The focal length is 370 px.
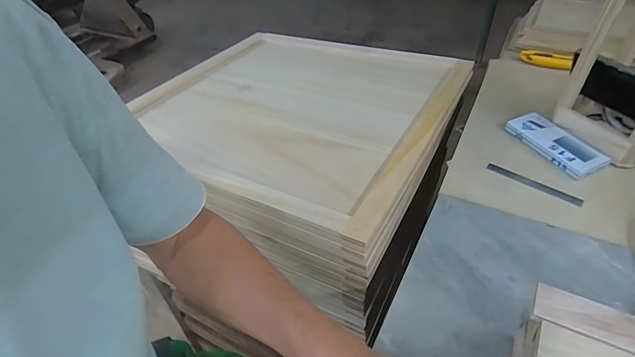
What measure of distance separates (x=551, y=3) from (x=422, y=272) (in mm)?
715

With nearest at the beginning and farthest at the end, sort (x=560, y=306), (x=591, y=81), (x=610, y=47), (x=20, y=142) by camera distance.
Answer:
(x=20, y=142) < (x=560, y=306) < (x=591, y=81) < (x=610, y=47)

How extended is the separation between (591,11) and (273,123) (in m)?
0.69

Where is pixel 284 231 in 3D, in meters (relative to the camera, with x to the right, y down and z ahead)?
(-0.037, 0.059, 0.421)

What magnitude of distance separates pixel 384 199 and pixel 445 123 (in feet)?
0.74

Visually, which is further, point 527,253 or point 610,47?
point 610,47

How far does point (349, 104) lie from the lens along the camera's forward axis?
59.2cm

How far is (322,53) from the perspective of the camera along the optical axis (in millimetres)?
760

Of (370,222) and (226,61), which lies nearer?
(370,222)

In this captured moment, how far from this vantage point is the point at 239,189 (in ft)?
1.42

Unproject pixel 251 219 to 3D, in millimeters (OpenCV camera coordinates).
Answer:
(-77, 49, 443)

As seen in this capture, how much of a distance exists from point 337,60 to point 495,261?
0.49m

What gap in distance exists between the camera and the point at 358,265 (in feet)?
1.28

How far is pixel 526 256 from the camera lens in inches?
15.44

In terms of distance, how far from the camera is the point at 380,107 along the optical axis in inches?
22.70

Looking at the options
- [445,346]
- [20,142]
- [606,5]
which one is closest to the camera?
[20,142]

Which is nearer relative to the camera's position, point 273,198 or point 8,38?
point 8,38

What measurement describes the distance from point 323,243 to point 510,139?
1.085 ft

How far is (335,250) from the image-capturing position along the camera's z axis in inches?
15.43

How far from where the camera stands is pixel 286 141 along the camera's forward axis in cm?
51.4

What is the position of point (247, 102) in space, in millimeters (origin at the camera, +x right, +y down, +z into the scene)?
(-117, -126, 623)

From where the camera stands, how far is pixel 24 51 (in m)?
0.20

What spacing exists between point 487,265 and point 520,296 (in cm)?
4.2
